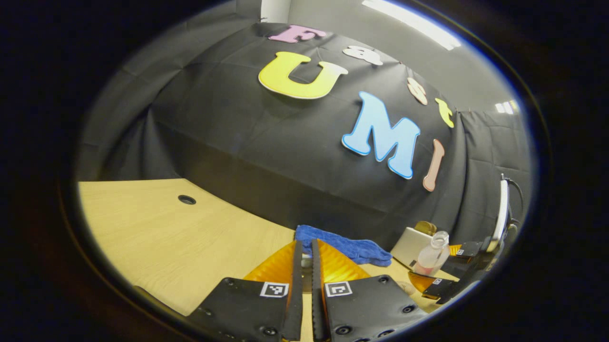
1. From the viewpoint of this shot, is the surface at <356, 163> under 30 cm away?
No.
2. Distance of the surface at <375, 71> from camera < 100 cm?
Yes.
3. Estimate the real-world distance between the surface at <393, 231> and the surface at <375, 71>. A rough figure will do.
Going straight from the surface at <393, 231> to the surface at <375, 71> covers 95 cm.
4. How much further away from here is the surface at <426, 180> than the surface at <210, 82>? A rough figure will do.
How much farther the surface at <426, 180> is than the surface at <210, 82> from the camera: 14 cm.
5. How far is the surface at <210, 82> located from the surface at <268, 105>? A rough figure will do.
The Euclidean distance from the surface at <210, 82> to the surface at <268, 105> measures 34 cm.
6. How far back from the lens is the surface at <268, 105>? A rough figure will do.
Relative to the camera, the surface at <268, 105> sits at a depth of 50 cm.
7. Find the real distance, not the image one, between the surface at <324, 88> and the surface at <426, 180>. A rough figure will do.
The distance from the surface at <324, 88> to the surface at <426, 180> is 69 cm.
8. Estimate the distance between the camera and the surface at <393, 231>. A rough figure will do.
In camera coordinates, the surface at <393, 231> has a depth of 56 cm.
